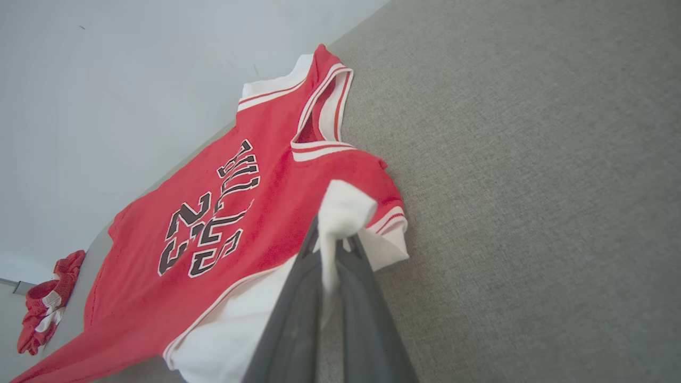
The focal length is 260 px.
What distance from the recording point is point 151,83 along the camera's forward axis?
522 mm

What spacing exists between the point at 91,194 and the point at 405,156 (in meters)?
0.910

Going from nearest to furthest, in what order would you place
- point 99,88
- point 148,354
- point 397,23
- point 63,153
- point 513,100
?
point 513,100
point 148,354
point 397,23
point 99,88
point 63,153

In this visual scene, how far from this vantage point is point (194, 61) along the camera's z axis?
1.656 feet

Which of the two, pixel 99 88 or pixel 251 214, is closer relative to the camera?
pixel 251 214

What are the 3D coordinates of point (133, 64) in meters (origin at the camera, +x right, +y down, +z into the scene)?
(-0.410, -0.289, 0.492)

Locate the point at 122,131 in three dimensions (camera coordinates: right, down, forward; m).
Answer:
(-0.508, -0.185, 0.586)

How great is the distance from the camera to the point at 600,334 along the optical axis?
0.104 meters

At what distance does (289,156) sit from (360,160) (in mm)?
86

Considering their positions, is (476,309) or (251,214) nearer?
(476,309)

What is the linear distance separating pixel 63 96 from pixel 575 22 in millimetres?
830

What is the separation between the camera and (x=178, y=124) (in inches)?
23.37

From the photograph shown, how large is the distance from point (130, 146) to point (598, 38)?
0.822m

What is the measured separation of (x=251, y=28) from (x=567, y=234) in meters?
0.573

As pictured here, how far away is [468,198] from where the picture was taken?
155 mm

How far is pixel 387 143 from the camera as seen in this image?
204 mm

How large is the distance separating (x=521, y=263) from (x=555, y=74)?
5.00 inches

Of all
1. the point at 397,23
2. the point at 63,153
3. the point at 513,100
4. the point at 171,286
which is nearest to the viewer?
the point at 513,100

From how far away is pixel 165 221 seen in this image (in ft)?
1.119

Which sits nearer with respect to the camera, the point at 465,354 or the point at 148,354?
the point at 465,354

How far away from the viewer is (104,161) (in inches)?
25.04

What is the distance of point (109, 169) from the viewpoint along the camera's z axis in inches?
25.73

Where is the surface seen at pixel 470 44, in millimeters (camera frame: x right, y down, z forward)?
(106, -137, 210)
